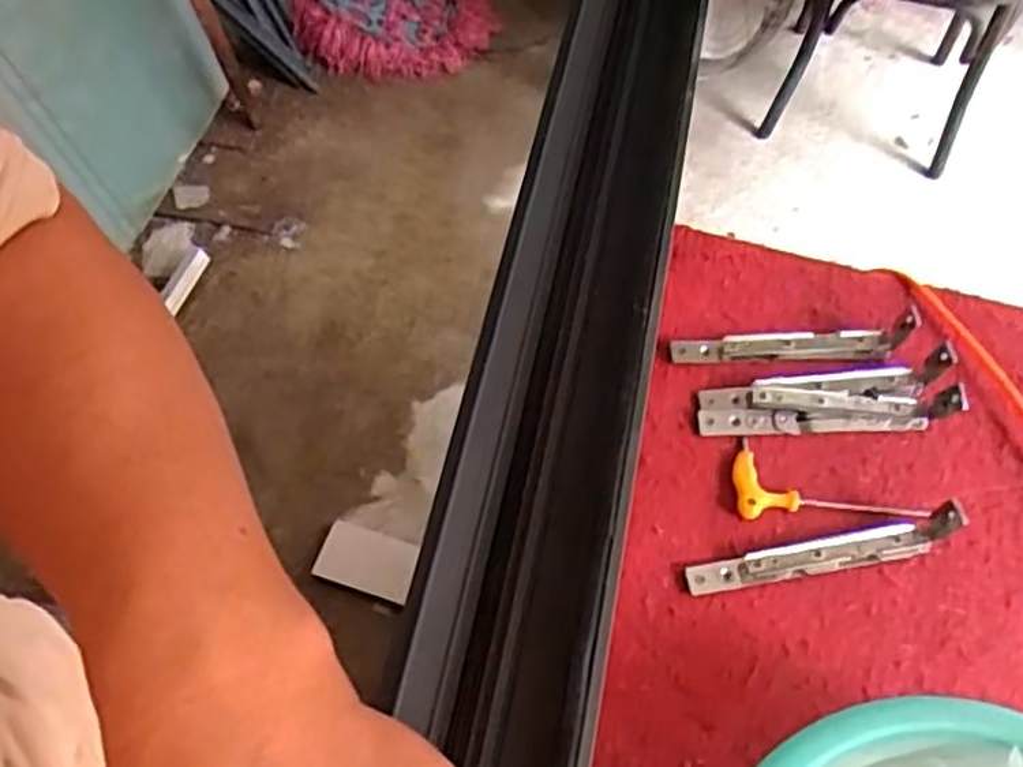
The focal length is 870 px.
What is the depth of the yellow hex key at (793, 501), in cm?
67.8
